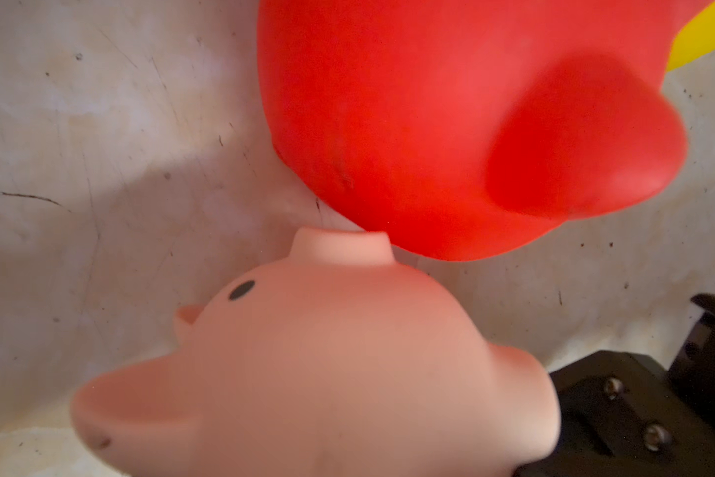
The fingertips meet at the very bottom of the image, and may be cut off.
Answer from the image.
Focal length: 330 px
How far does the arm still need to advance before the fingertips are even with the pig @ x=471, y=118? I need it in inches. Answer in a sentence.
Measured along the approach axis, the fingertips are short of the pig @ x=471, y=118 by 0.5 inches.
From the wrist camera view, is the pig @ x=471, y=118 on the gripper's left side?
no
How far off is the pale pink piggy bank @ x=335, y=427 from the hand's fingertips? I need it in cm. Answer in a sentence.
The distance separating the pale pink piggy bank @ x=335, y=427 from the fingertips is 3.9 centimeters.
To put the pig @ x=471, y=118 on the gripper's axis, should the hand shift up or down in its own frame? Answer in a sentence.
For pointing at the pig @ x=471, y=118, the required vertical shift in the gripper's own frame is up.
